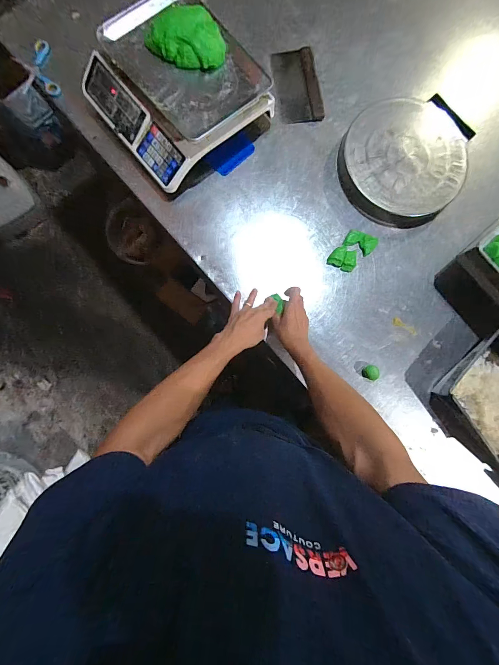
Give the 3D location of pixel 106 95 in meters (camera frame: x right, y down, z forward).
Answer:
(-0.319, -0.530, 0.638)

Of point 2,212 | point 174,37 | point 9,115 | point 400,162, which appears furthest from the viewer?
point 2,212

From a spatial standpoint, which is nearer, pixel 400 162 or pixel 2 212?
pixel 400 162

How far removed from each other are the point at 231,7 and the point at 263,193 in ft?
1.78

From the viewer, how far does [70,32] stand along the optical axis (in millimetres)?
723

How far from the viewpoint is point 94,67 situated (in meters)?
0.63

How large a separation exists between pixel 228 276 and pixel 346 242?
0.987 feet

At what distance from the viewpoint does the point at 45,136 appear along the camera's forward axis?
1263 millimetres

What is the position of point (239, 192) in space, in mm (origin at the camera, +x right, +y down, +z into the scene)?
(-24, -348, 709)

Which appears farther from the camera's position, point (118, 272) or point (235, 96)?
point (118, 272)

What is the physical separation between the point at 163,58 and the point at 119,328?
117.1 cm

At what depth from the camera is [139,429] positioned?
1.203ft

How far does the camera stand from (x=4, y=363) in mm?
1349

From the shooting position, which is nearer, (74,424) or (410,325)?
(410,325)

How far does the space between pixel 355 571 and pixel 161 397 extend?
0.29 meters

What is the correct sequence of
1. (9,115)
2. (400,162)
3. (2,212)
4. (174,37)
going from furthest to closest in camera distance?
1. (2,212)
2. (9,115)
3. (400,162)
4. (174,37)

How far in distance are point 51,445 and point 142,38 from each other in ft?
5.02

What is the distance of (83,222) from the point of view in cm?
148.1

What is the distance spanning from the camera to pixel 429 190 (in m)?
0.70

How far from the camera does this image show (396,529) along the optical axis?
24.9cm

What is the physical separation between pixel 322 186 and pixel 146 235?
0.94 meters

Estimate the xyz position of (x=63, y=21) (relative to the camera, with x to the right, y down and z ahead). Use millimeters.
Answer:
(-461, -769, 708)

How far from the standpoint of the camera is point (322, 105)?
2.388 feet
